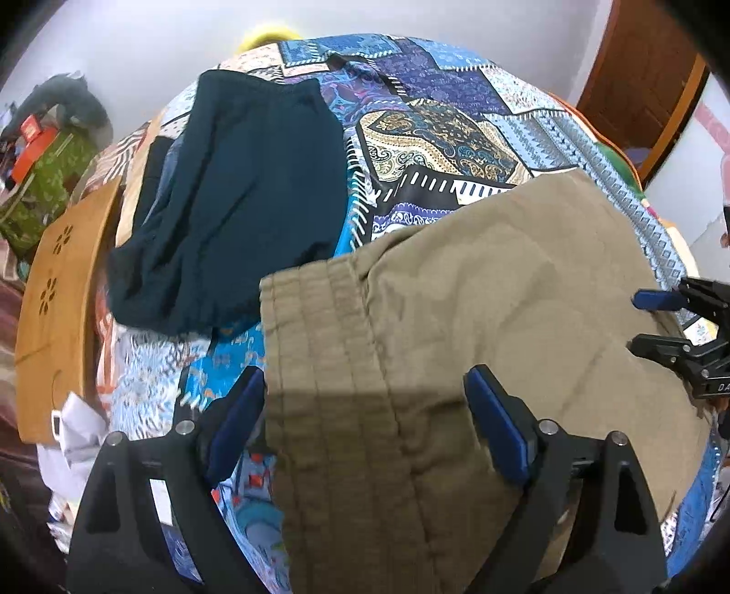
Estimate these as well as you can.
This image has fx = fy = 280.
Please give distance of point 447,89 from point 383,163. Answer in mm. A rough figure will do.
approximately 322 millimetres
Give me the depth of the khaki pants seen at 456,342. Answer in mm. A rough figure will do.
approximately 117 millimetres
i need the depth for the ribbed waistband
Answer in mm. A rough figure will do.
approximately 120 millimetres
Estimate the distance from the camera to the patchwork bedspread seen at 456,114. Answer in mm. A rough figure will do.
approximately 280 millimetres
